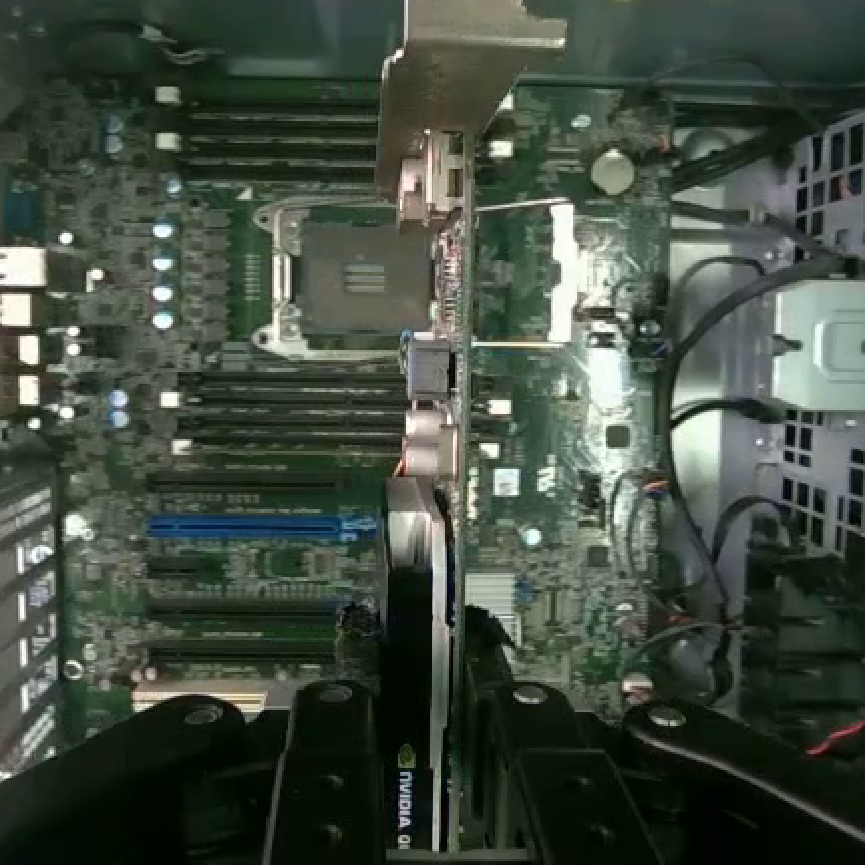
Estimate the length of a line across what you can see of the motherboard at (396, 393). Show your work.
Physical size ≈ 29.7 cm
Edges: (11, 412), (651, 382)
Size in the image = √((651 - 11)² + (412 - 382)²) = 641 px
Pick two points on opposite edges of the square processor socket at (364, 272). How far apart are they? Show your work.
Physical size ≈ 4.8 cm
Edges: (364, 227), (364, 331)
Size in the image = 331 - 227 = 104 px
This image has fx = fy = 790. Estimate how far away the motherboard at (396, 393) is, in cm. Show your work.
Distance = focal length · physical size / size in the image = 790 · 29.7 / 641 = 36.6 cm
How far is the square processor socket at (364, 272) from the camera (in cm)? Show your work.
Distance = focal length · physical size / size in the image = 790 · 4.8 / 104 = 36.5 cm
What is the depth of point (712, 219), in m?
0.38
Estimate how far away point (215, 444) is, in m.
0.36
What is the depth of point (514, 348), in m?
0.37
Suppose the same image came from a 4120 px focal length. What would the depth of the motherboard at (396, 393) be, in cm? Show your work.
Distance = focal length · physical size / size in the image = 4120 · 29.7 / 641 = 190.9 cm
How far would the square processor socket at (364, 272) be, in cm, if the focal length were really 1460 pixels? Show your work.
Distance = focal length · physical size / size in the image = 1460 · 4.8 / 104 = 67.4 cm
